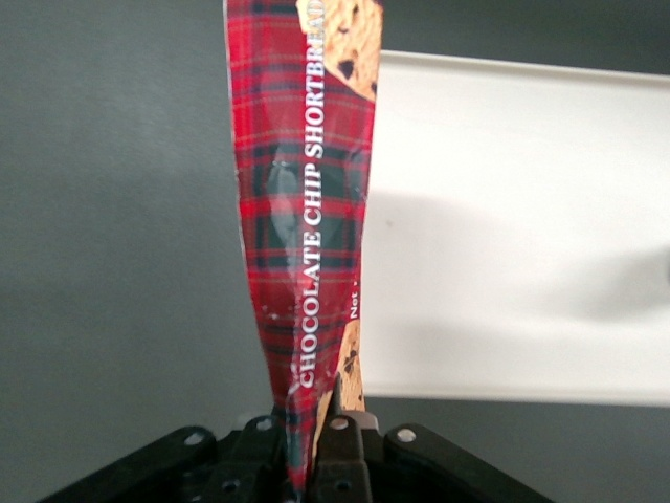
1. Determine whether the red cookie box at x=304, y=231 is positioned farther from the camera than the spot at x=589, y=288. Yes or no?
no
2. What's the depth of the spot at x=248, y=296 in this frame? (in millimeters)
320 millimeters
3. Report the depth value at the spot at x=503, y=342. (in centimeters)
33.5 centimeters
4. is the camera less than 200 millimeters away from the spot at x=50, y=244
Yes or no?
no
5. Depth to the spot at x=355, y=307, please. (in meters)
0.157 meters
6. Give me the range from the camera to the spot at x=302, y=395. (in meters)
0.107 meters
